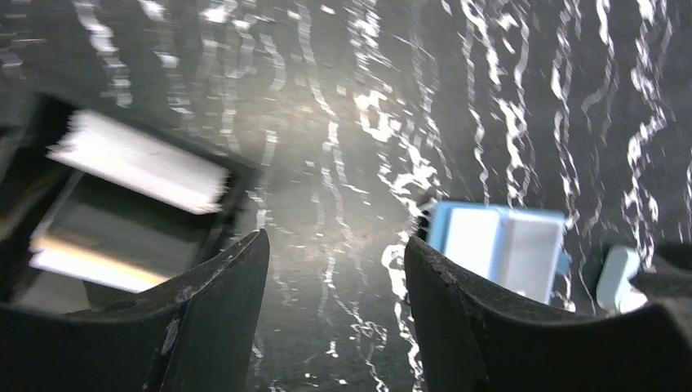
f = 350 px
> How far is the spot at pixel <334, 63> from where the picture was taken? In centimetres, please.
Roughly 27.7cm.
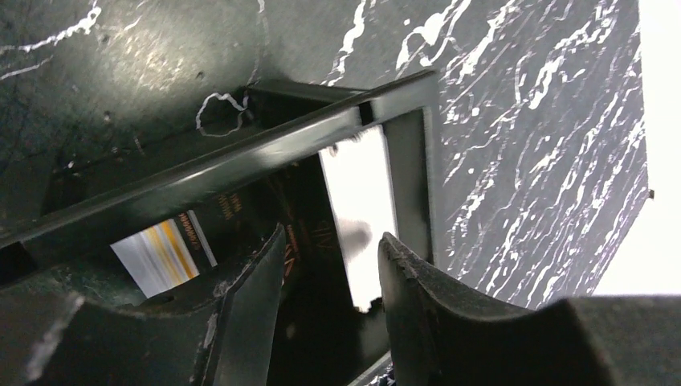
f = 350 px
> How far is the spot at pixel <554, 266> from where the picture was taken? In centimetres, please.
Roughly 48.0cm.
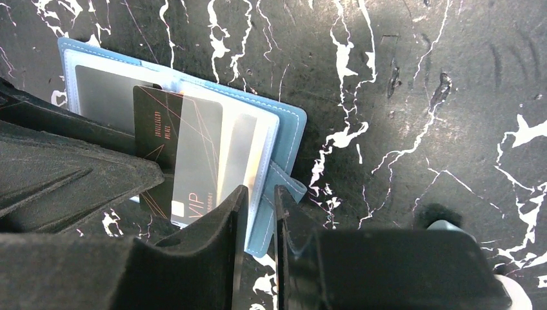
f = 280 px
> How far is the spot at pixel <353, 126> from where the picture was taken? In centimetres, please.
Roughly 14.3cm.
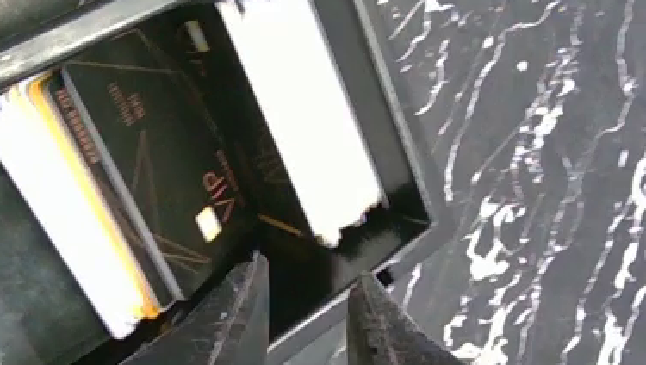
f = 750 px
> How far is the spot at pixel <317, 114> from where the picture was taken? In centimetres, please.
Roughly 24.6cm.
